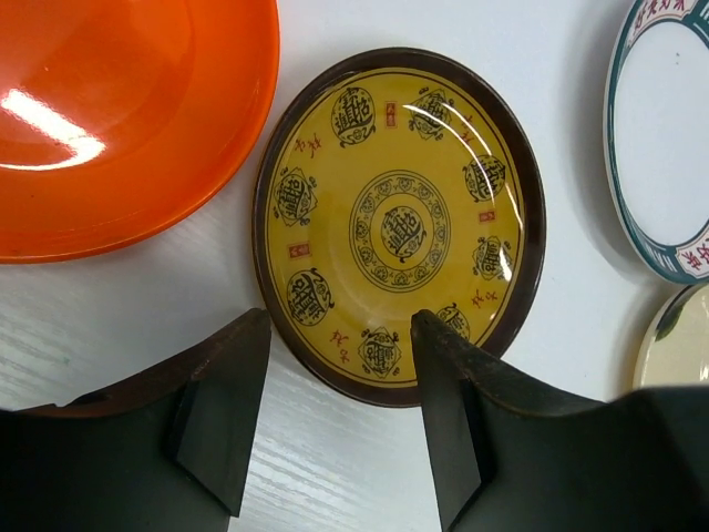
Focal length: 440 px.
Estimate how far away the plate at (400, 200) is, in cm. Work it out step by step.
Physical size ≈ 14.7 cm
Edges: (399, 49), (399, 405)
Size in pixels = 405 − 49 = 356 px
Distance = focal length × physical size / size in pixels = 440 × 14.7 / 356 = 18.2 cm
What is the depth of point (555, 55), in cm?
23.7
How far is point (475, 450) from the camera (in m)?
0.07
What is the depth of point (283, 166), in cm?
15.9
